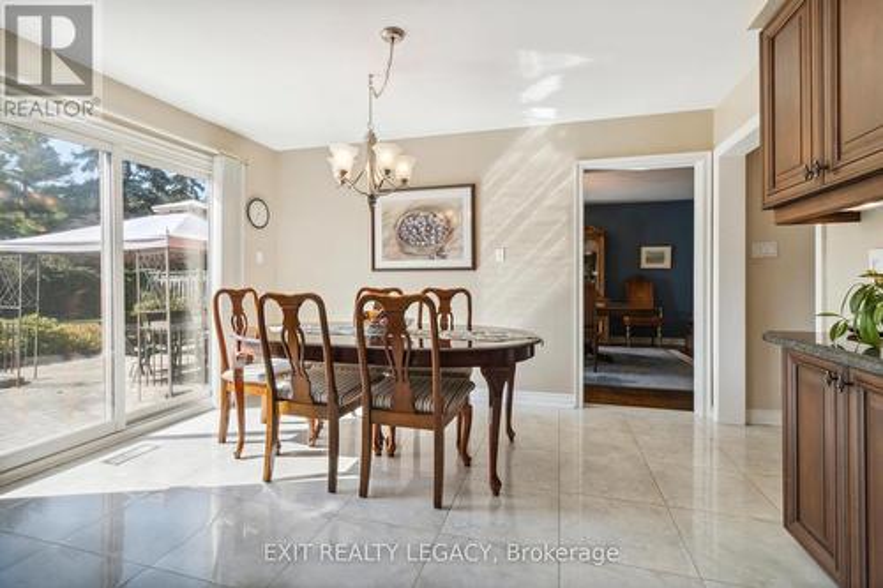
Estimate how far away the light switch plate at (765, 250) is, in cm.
313.0
